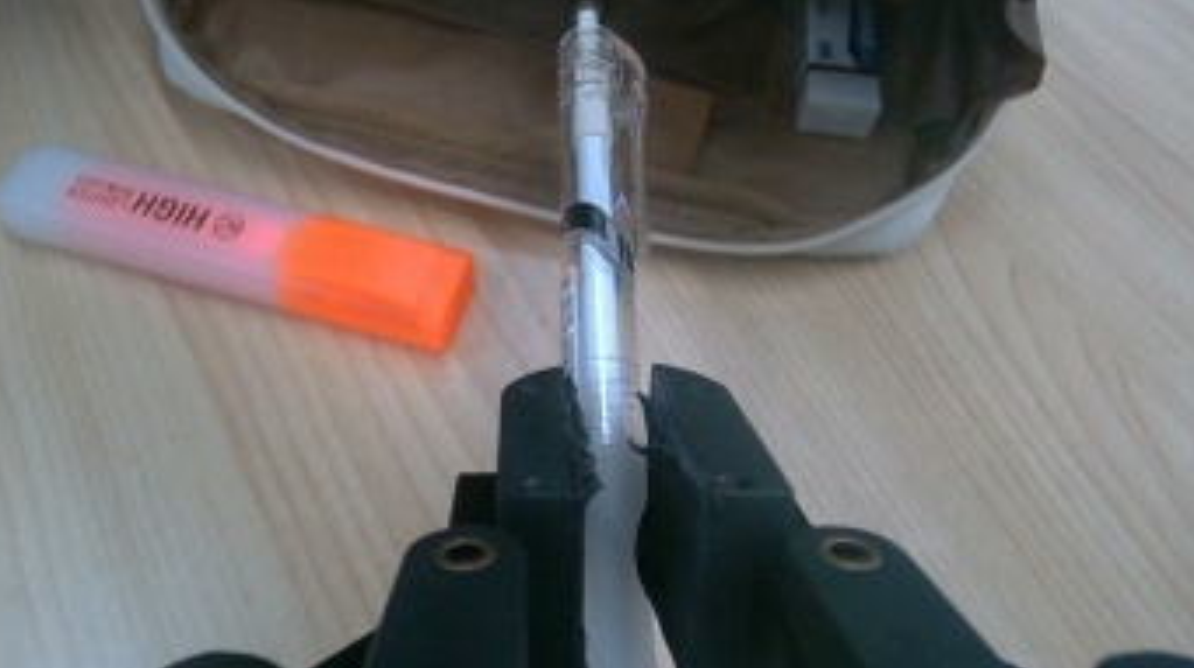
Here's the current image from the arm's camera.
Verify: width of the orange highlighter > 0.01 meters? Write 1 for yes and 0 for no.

1

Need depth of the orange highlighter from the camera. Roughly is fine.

approximately 0.17 meters

